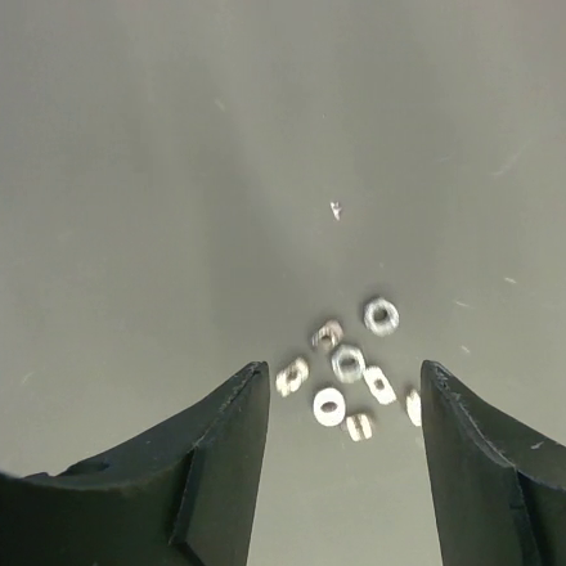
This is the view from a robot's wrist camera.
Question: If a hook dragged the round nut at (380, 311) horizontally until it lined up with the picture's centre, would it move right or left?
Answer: left

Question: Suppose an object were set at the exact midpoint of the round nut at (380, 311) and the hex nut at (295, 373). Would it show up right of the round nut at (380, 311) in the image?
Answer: no

